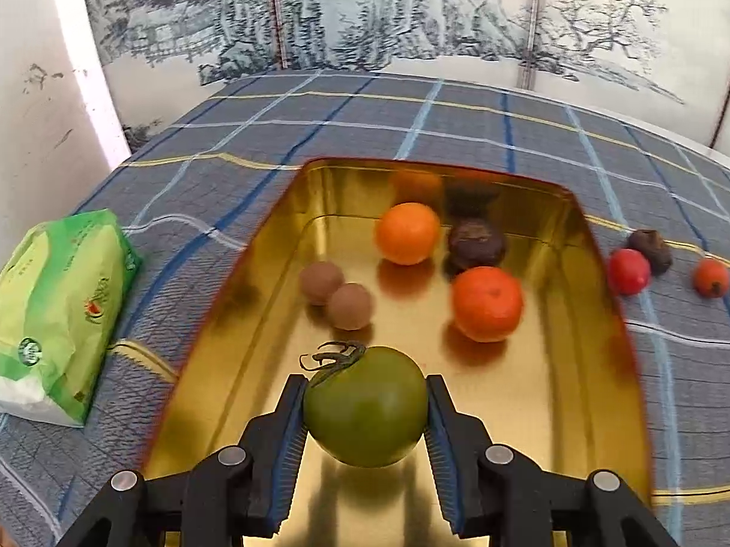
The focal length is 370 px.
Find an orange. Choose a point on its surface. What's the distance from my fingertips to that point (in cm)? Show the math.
Where the fingertips would meet: pixel (365, 387), depth ≈ 13.1 cm
Orange: pixel (406, 231), depth ≈ 20.7 cm
Ahead = object depth - fingertip depth = 20.7 - 13.1 = 7.6 cm
Right of the fingertips ≈ 2.3 cm
Down from the fingertips ≈ -6.8 cm
Straight-line distance = √(ahead² + right² + down²) = √(7.6² + 2.3² + (-6.8)²) = 10.5 cm
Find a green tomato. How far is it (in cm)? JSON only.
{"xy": [367, 412], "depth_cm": 9.4}
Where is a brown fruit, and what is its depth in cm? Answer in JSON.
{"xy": [646, 242], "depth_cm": 21.3}
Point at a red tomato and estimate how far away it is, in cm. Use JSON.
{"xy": [630, 272], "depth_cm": 19.3}
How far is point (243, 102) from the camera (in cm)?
47.5
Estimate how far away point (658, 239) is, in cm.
20.9
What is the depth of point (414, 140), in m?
0.35
